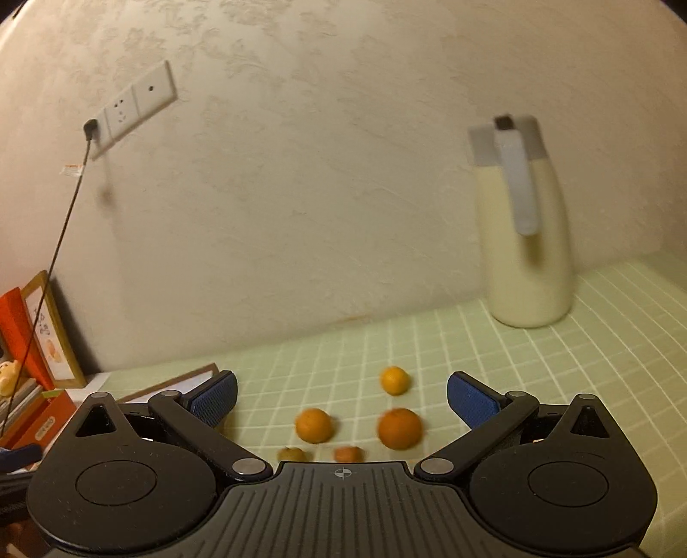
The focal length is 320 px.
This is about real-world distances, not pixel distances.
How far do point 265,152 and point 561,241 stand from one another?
1.448 ft

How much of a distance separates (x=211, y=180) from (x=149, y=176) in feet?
0.474

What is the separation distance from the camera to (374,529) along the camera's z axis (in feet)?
0.135

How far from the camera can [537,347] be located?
0.340 meters

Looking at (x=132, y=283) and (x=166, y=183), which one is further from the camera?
(x=132, y=283)

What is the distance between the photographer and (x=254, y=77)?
40.7 cm

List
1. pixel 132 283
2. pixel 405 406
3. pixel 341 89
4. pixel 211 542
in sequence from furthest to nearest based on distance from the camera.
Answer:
pixel 132 283, pixel 341 89, pixel 405 406, pixel 211 542

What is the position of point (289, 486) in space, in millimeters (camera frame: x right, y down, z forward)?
(-10, 36, 52)

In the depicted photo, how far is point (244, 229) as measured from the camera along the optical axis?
516 mm

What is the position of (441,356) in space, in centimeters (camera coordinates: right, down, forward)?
(12.7, 7.8, 39.5)

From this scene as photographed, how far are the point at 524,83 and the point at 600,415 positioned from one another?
510mm

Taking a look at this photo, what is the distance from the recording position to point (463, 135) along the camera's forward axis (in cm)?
41.0

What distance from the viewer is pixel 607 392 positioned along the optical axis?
9.15 inches

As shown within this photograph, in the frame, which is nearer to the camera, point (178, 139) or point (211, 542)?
point (211, 542)

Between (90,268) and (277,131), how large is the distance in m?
0.560

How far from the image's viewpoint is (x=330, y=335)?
1.746ft

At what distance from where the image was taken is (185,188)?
1.626 ft

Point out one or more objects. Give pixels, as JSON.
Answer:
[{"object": "cream thermos jug", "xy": [522, 241]}, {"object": "black cable", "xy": [53, 260]}]
